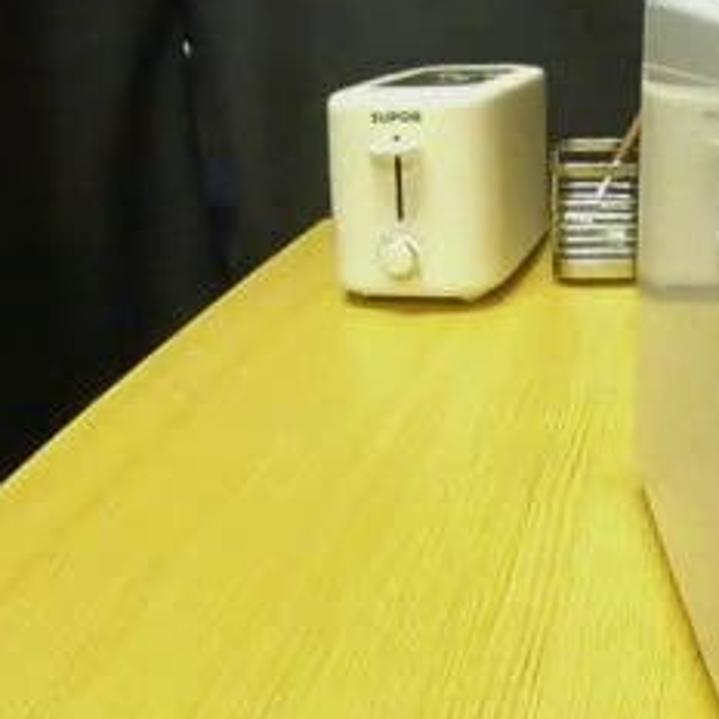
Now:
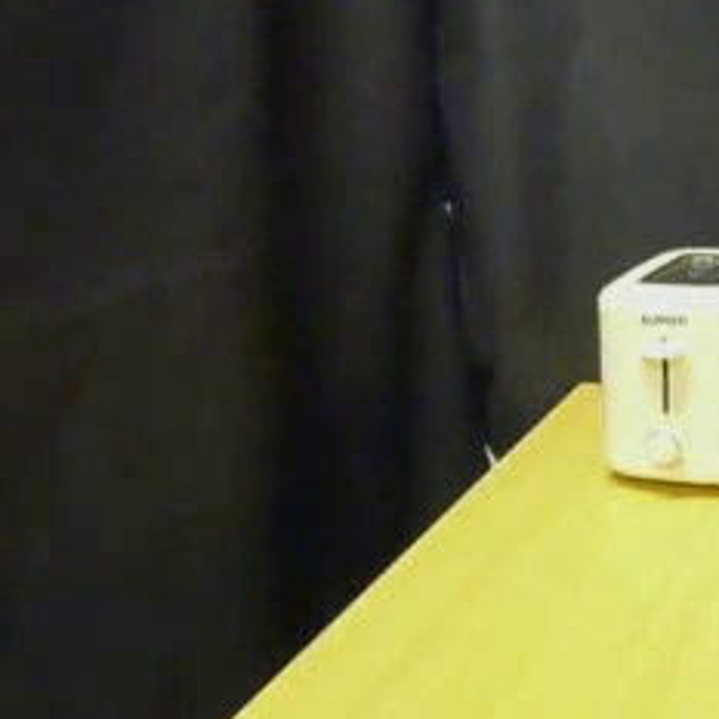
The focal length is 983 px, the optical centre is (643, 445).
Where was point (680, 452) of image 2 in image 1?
[416, 262]
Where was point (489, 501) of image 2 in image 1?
[208, 331]
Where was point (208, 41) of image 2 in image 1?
out of view
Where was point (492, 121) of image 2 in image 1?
out of view
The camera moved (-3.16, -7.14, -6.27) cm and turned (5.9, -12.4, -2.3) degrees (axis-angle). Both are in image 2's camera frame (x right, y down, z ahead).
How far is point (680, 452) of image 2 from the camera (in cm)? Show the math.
Same point in image 1: (416, 262)
Lens distortion: too large to triangulate
Depth by eye ≈ 68.6 cm
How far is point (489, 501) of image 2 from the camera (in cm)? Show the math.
Same point in image 1: (208, 331)
Lens distortion: too large to triangulate
Depth by eye ≈ 69.7 cm
